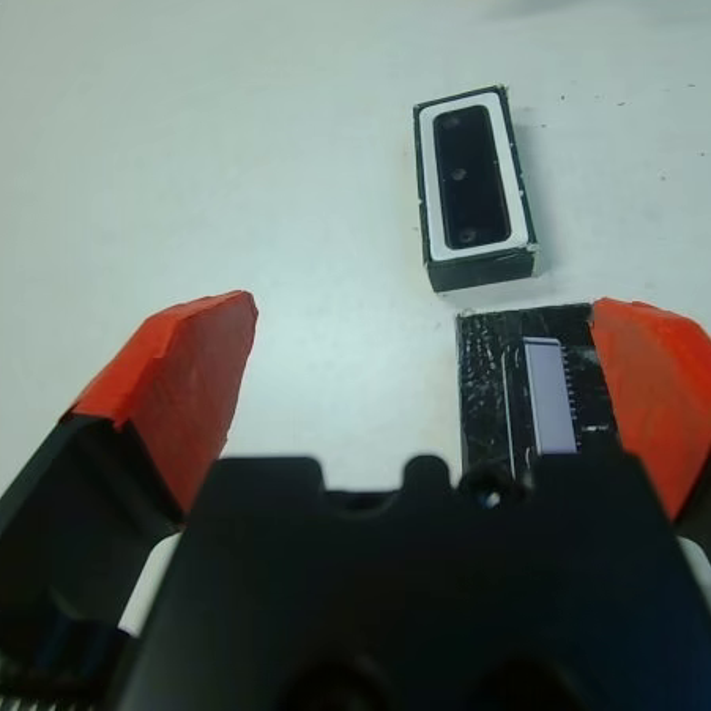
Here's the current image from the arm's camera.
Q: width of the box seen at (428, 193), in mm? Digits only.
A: 46
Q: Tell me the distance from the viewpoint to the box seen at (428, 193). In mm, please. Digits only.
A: 219
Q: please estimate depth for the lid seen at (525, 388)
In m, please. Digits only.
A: 0.163
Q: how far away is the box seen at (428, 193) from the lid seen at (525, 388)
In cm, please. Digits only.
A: 10.7
